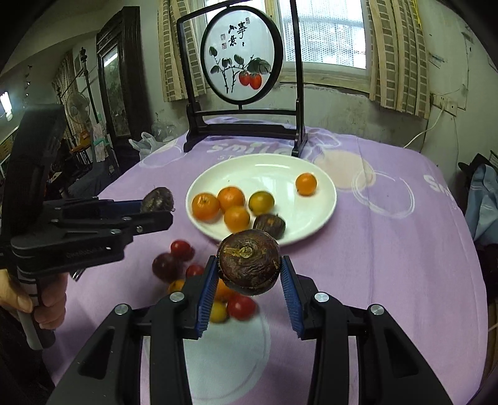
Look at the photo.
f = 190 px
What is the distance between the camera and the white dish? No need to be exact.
15 in.

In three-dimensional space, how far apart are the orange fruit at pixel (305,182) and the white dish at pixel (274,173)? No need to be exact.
3 in.

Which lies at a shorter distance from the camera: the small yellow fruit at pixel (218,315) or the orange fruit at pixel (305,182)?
The small yellow fruit.

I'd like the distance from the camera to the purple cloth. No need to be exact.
9 in.

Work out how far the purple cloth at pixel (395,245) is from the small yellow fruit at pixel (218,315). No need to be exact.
11 in.

